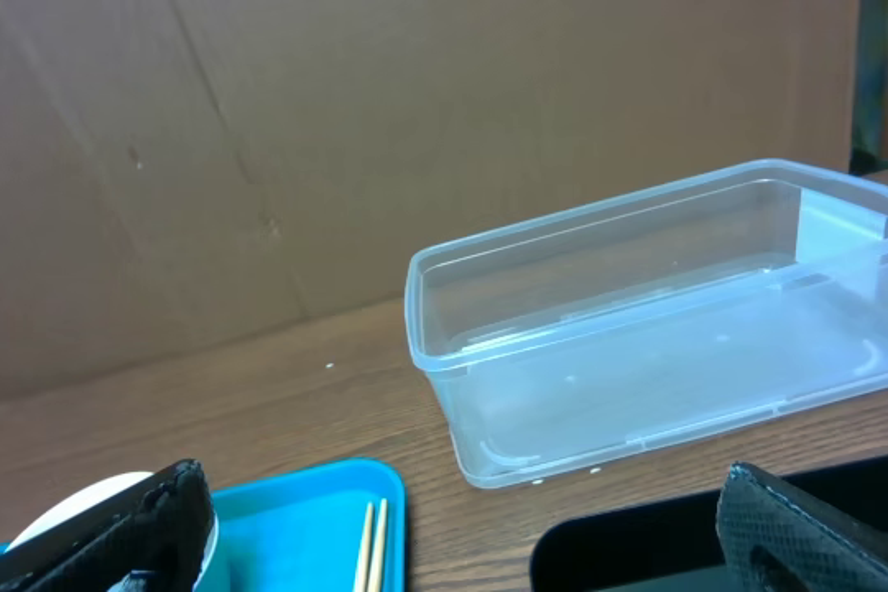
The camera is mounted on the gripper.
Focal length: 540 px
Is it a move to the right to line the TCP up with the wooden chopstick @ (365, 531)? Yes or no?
No
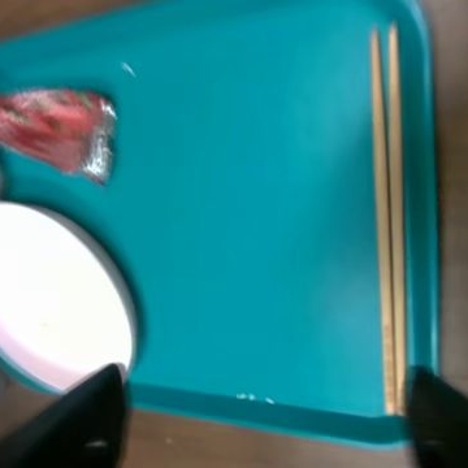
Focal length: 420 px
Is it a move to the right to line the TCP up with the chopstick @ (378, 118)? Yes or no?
Yes
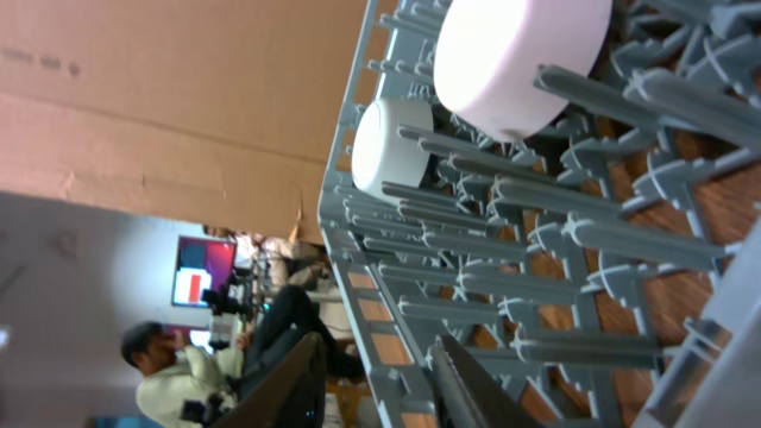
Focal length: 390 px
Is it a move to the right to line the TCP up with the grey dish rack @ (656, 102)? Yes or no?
Yes
